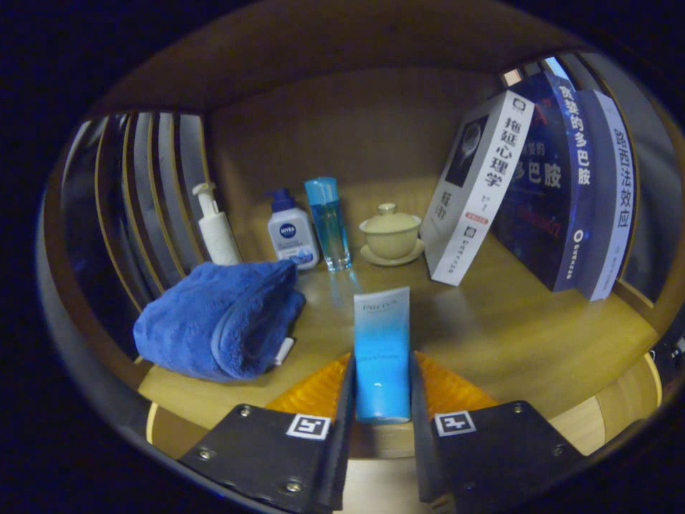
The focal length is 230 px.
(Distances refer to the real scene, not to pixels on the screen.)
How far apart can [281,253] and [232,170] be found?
20.3cm

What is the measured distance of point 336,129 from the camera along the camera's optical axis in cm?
31.7

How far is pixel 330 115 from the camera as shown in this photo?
1.005ft

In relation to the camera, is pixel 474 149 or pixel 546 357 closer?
pixel 546 357

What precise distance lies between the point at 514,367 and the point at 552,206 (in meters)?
0.175

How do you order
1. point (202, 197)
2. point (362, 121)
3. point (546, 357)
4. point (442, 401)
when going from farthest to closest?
point (362, 121), point (202, 197), point (546, 357), point (442, 401)

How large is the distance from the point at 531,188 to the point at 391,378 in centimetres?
25.6

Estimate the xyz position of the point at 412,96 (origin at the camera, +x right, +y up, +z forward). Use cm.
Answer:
(9.3, 29.8, 27.4)

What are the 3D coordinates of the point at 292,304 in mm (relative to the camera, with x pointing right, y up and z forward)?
(-53, -55, 235)

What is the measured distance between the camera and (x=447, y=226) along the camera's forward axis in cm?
22.4

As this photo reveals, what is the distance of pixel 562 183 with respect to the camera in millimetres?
127

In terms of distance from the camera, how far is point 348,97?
289mm

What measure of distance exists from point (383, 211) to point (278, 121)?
0.255 meters

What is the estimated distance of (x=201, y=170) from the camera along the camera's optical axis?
324mm

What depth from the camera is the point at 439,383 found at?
0.295 feet

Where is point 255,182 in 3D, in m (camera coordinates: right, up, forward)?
(-0.154, 0.146, 0.367)

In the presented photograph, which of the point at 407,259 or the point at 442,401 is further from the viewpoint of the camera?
the point at 407,259

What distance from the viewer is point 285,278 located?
0.786 feet

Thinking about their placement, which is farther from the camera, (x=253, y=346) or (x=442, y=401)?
(x=253, y=346)

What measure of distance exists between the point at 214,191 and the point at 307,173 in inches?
5.95

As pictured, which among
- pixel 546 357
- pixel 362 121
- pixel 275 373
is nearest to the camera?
pixel 546 357

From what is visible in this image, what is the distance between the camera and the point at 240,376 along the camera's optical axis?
5.36 inches

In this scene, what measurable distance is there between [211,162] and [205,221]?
15.8 centimetres
